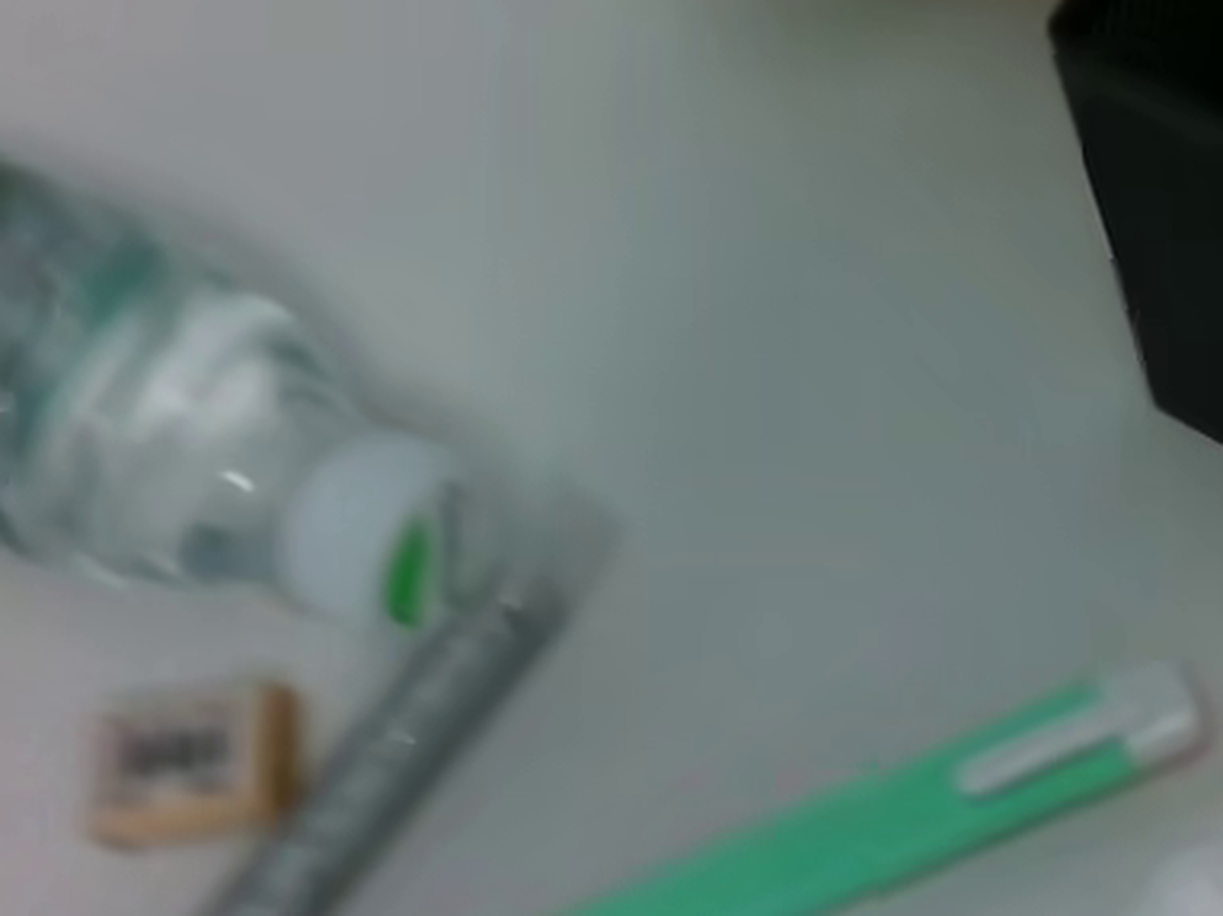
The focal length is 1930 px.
With y measured upward from the image's bottom edge, is the y of the eraser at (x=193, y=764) less than the y of the bottle at (x=106, y=410)?
yes

If the picture were flipped upside down, would the bottle at (x=106, y=410) be above the eraser?
no

If the photo were rotated 180 degrees, which side would the bottle at (x=106, y=410) end up on, left or right?
right

